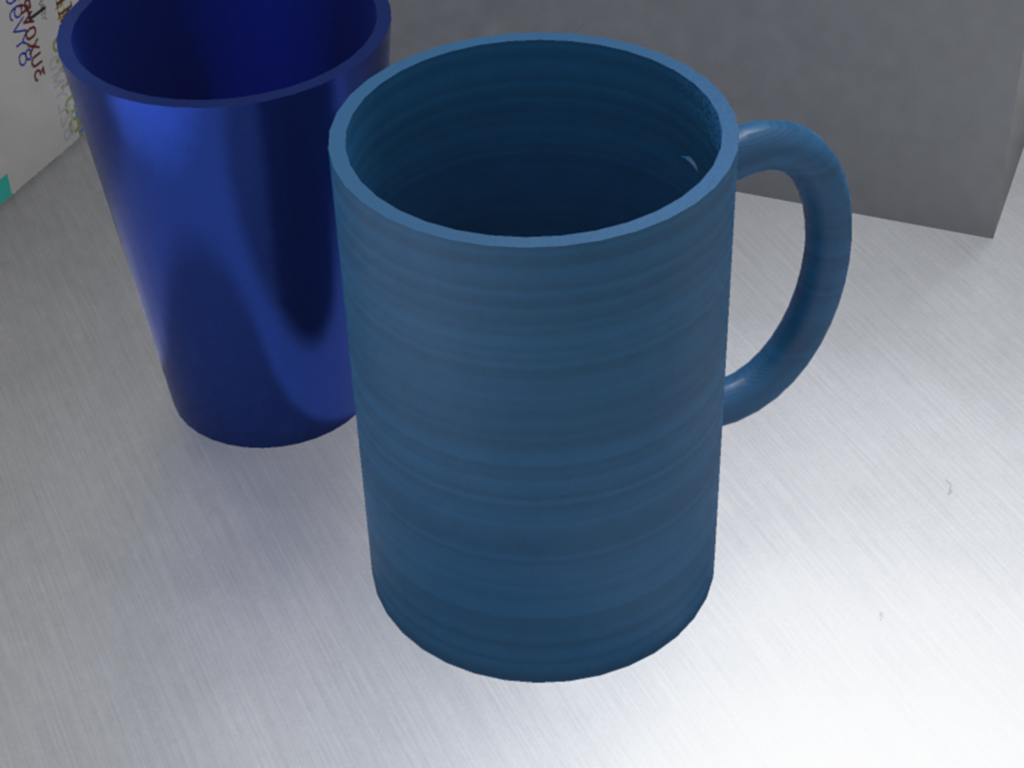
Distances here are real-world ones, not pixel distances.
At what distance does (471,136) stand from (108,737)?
139 millimetres

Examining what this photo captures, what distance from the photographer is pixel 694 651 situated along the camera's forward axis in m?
0.383

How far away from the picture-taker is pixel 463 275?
317mm

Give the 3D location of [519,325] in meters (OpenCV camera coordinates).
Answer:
(0.001, -0.010, 0.321)

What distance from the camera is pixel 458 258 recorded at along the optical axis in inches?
12.39

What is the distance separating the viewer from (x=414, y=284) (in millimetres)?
323

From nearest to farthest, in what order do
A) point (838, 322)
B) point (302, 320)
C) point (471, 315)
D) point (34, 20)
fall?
1. point (471, 315)
2. point (302, 320)
3. point (838, 322)
4. point (34, 20)

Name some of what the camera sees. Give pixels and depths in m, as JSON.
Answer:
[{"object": "cup", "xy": [230, 194], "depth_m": 0.383}]

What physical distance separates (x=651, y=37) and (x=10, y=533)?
0.687ft

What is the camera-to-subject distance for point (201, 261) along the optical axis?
1.299 feet

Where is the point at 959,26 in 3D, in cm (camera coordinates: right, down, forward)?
(11.0, -8.8, 46.2)

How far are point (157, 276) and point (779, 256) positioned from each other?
17.0cm

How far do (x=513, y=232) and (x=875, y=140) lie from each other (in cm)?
13.8

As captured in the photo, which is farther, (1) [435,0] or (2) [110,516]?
(1) [435,0]

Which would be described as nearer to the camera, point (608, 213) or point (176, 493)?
point (608, 213)

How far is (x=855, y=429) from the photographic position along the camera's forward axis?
0.436 m

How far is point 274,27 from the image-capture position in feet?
1.404

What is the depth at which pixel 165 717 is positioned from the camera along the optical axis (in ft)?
1.223
